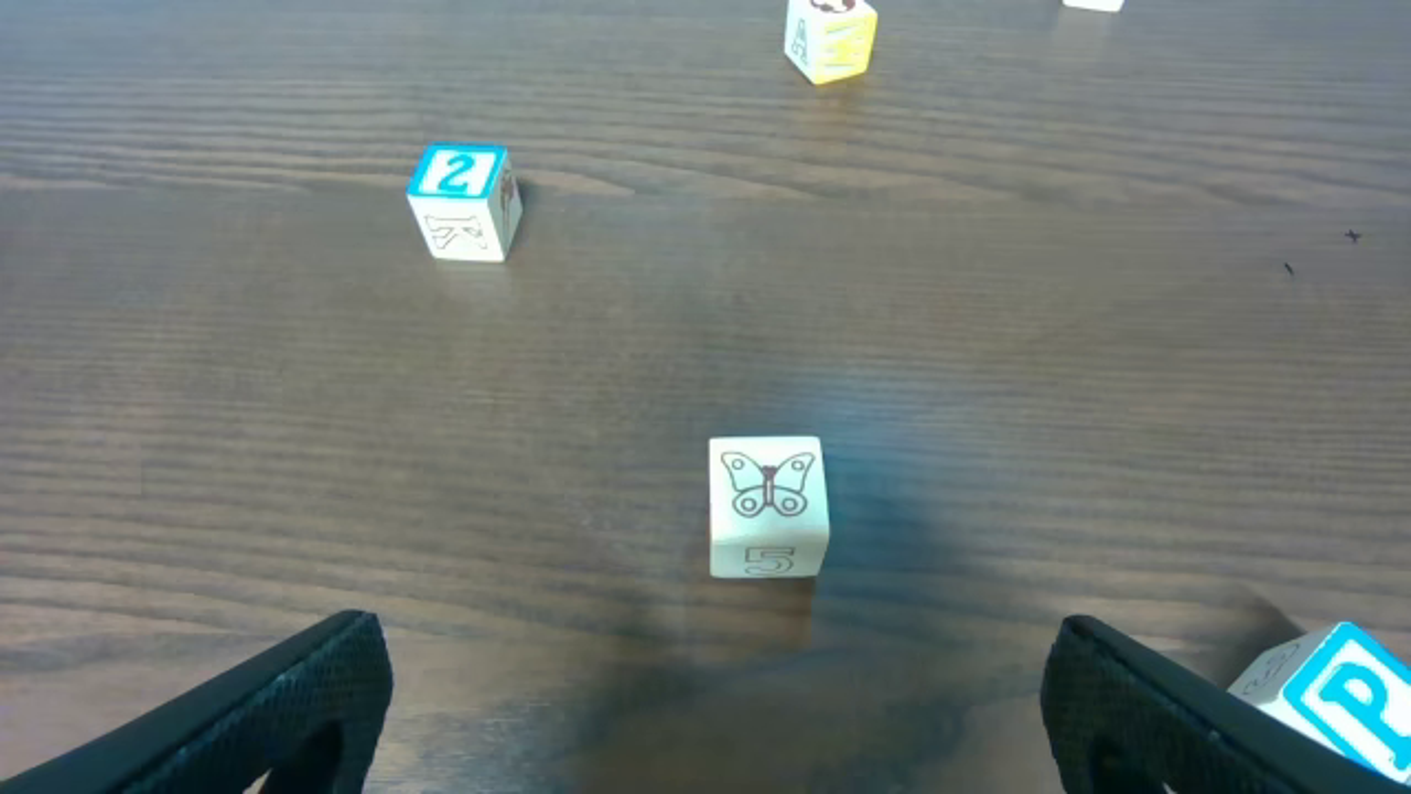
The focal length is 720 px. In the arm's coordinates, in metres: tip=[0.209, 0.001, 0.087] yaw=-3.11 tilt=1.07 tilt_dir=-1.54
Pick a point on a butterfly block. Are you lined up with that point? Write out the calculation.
Butterfly block: pixel (766, 470)
Where the gripper would land, going straight down: (703, 766)
Error right in the picture ≈ 0.015 m
Error up in the picture ≈ 0.065 m
Picture right, in the arm's axes = (cos(yaw), sin(yaw)) = (cos(-3.11), sin(-3.11)) = (-1.000, -0.032)
Picture up, in the arm's axes = (-sin(yaw), cos(yaw)) = (0.032, -1.000)
Move = error right × picture right + error up × picture up = 0.015 × (-1.000, -0.032) + 0.065 × (0.032, -1.000) = (-0.013, -0.065) m
Goal = tip + move = (0.209, 0.001) + (-0.013, -0.065) = (0.196, -0.064) m
Distance to move = √((-0.013)² + (-0.065)²) = 0.066 m
Lined up (within 0.02 m)? 0.066 ≥ 0.02, so no
